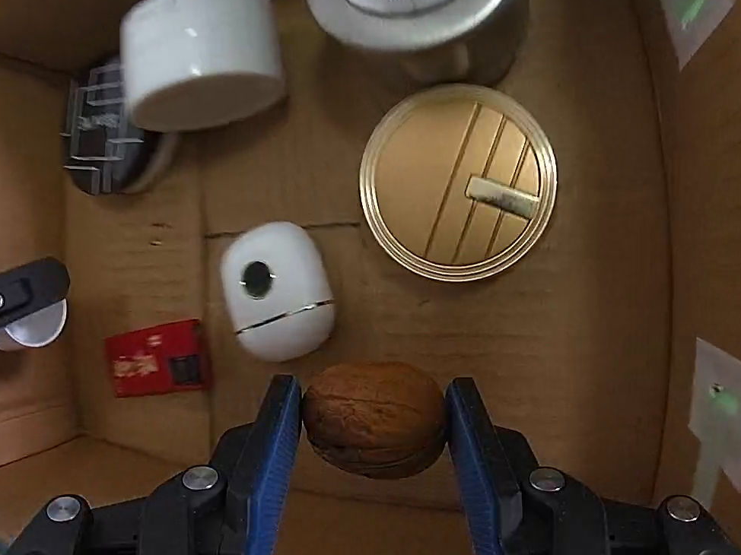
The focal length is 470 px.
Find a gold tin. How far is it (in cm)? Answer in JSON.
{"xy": [457, 176], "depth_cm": 13.7}
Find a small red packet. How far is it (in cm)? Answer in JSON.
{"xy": [166, 357], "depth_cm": 20.3}
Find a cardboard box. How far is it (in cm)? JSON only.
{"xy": [707, 217], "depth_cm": 11.8}
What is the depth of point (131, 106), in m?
0.146
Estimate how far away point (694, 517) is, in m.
0.062
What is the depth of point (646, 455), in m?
0.144
